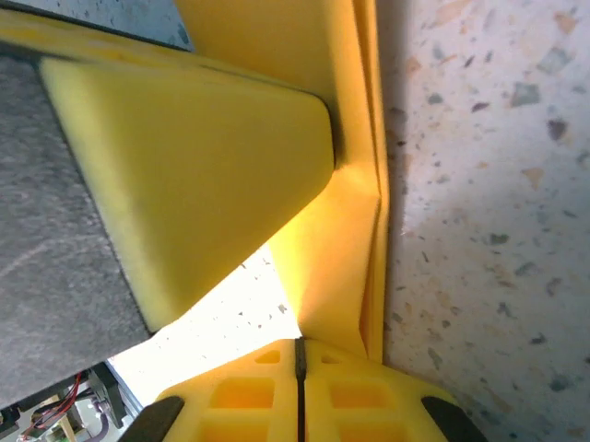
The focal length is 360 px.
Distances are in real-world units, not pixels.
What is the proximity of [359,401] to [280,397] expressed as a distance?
0.018 metres

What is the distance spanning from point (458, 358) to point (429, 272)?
0.67 inches

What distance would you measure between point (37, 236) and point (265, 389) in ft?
0.161

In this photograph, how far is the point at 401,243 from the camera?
0.212 ft

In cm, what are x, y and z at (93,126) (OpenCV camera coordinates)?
(-2.0, -1.0, 3.5)

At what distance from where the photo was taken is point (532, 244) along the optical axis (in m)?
0.050

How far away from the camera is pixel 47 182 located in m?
0.036

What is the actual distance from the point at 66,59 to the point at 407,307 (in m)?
0.063

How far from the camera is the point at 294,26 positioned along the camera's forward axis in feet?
0.204

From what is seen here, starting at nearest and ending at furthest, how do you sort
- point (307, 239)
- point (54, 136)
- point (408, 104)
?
1. point (54, 136)
2. point (408, 104)
3. point (307, 239)

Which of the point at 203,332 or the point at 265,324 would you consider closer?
the point at 265,324

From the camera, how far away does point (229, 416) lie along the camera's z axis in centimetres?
5.7

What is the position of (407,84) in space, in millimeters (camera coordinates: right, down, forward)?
(17, -21, 54)

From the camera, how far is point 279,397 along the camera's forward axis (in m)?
0.062

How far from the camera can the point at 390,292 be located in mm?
70

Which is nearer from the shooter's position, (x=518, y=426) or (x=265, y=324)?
(x=518, y=426)

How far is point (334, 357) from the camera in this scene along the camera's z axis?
7.8cm

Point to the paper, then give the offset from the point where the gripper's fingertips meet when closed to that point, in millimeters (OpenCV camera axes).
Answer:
(355, 212), offset (9, -37, -26)
